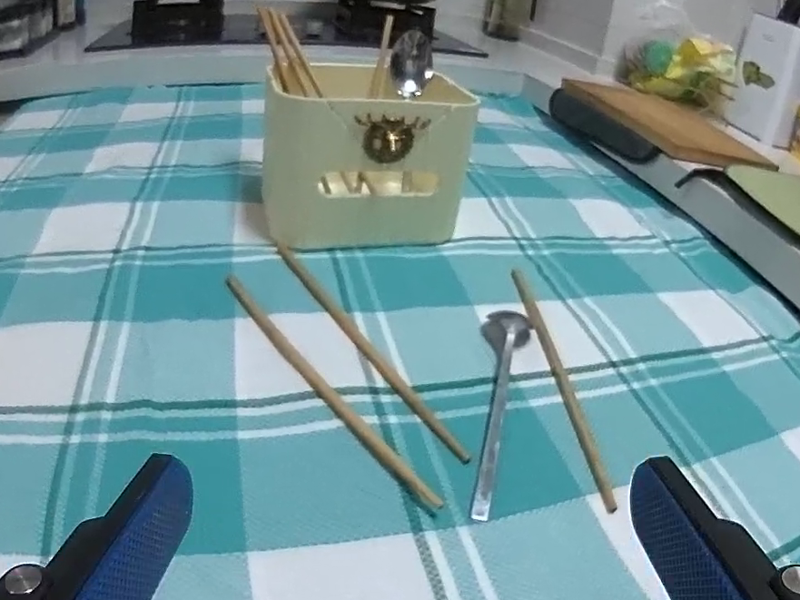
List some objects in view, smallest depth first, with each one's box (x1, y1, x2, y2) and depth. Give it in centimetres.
- wooden chopstick: [226, 275, 444, 510], 27.5 cm
- metal spoon: [470, 310, 530, 522], 36.6 cm
- cream utensil holder: [262, 64, 479, 250], 40.7 cm
- metal spoon: [390, 29, 433, 100], 47.8 cm
- wooden cutting board: [562, 78, 778, 170], 66.8 cm

